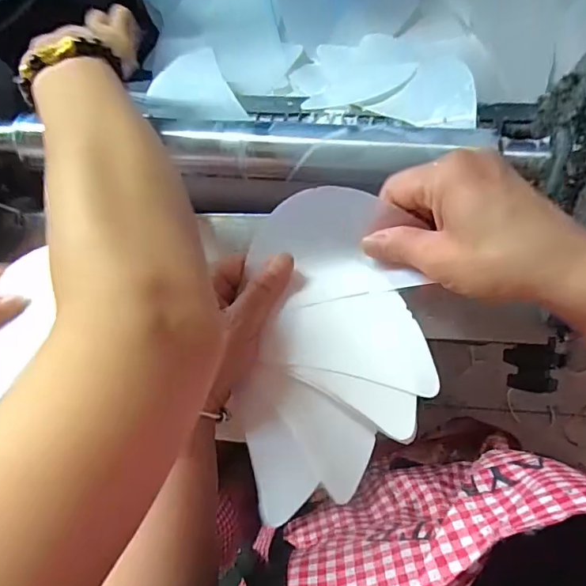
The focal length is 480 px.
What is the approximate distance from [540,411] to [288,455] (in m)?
0.377

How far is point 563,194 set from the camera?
0.359m

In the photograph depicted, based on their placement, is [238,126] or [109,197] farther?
[238,126]

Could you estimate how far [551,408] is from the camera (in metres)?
0.555

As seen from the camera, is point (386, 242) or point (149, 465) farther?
point (386, 242)

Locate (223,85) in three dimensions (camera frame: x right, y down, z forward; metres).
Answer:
(-0.067, -0.190, 0.487)

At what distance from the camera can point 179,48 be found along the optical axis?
2.001ft

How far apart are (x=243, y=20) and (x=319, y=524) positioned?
563 millimetres

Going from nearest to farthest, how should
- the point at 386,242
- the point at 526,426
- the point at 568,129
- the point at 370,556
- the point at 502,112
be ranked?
the point at 370,556
the point at 386,242
the point at 568,129
the point at 502,112
the point at 526,426

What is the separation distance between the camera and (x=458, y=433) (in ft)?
1.360

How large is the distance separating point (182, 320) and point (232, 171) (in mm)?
224

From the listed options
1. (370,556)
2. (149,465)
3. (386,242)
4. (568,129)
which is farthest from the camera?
(568,129)

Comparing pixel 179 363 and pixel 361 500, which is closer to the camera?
pixel 179 363

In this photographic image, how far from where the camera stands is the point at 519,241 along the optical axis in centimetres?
24.8

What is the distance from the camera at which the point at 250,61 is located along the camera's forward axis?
1.924 feet

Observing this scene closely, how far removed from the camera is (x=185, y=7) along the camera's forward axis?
2.065ft

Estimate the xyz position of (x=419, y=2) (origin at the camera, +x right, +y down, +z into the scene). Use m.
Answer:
(0.131, -0.295, 0.559)

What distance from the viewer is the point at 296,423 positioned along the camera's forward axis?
0.320 metres

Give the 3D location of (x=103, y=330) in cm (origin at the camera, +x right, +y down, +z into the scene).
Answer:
(-7.5, 1.6, 18.8)

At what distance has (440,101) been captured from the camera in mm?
445

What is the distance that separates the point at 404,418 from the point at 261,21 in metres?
0.506

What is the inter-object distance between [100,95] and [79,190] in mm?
73

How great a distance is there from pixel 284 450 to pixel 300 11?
1.637 feet
